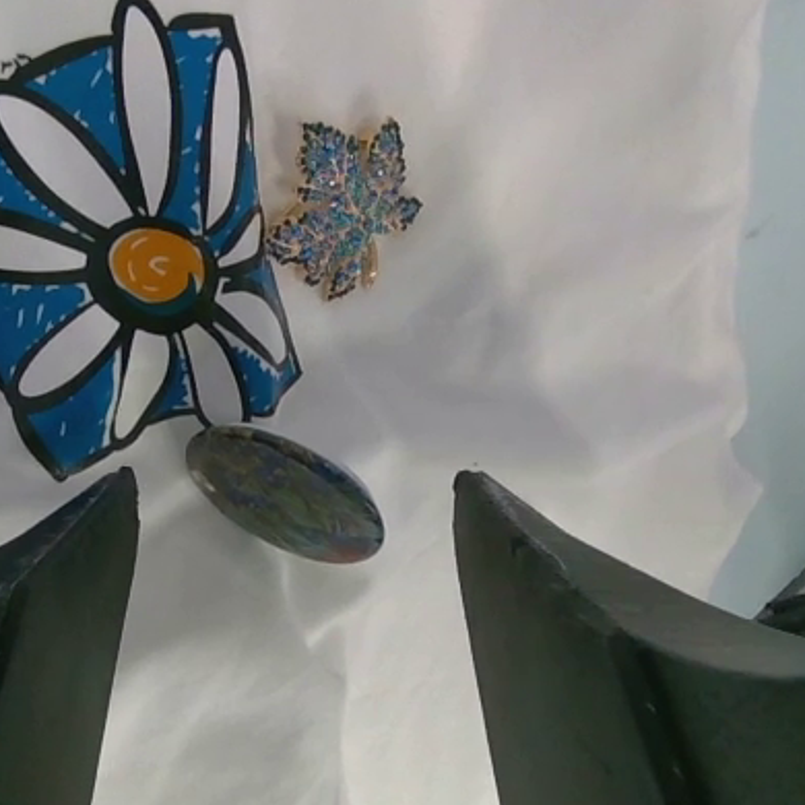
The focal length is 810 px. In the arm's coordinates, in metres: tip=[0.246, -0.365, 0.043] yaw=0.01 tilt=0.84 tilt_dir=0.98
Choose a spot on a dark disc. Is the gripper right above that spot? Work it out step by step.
Dark disc: pixel (283, 492)
Going straight down, the gripper lands at: (259, 472)
Gap right in the image ≈ 0.005 m
Gap up in the image ≈ -0.005 m
Image right, in the arm's axes = (cos(yaw), sin(yaw)) = (cos(0.01), sin(0.01)) = (1.000, 0.010)
Image up, in the arm's axes = (-sin(yaw), cos(yaw)) = (-0.010, 1.000)
Move = gap right × image right + gap up × image up = 0.005 × (1.000, 0.010) + (-0.005) × (-0.010, 1.000) = (0.005, -0.005) m
New position = tip + move = (0.246, -0.365) + (0.005, -0.005) = (0.251, -0.370) m
Distance to move = √(0.005² + (-0.005)²) = 0.007 m
Lined up (within 0.02 m)? 0.007 < 0.02, so yes
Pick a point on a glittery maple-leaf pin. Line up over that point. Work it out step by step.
Glittery maple-leaf pin: pixel (351, 203)
Going straight down, the gripper lands at: (259, 472)
Gap right in the image ≈ 0.031 m
Gap up in the image ≈ 0.052 m
Image right, in the arm's axes = (cos(yaw), sin(yaw)) = (cos(0.01), sin(0.01)) = (1.000, 0.010)
Image up, in the arm's axes = (-sin(yaw), cos(yaw)) = (-0.010, 1.000)
Move = gap right × image right + gap up × image up = 0.031 × (1.000, 0.010) + 0.052 × (-0.010, 1.000) = (0.030, 0.052) m
New position = tip + move = (0.246, -0.365) + (0.030, 0.052) = (0.276, -0.313) m
Distance to move = √(0.030² + 0.052²) = 0.060 m
Lined up to begin with (within 0.02 m)? 0.060 ≥ 0.02, so no
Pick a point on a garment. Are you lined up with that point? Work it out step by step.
Garment: pixel (558, 42)
Going straight down, the gripper lands at: (259, 472)
Gap right in the image ≈ 0.089 m
Gap up in the image ≈ 0.090 m
Image right, in the arm's axes = (cos(yaw), sin(yaw)) = (cos(0.01), sin(0.01)) = (1.000, 0.010)
Image up, in the arm's axes = (-sin(yaw), cos(yaw)) = (-0.010, 1.000)
Move = gap right × image right + gap up × image up = 0.089 × (1.000, 0.010) + 0.090 × (-0.010, 1.000) = (0.088, 0.091) m
New position = tip + move = (0.246, -0.365) + (0.088, 0.091) = (0.334, -0.274) m
Distance to move = √(0.088² + 0.091²) = 0.127 m
Lined up (within 0.02 m)? 0.127 ≥ 0.02, so no
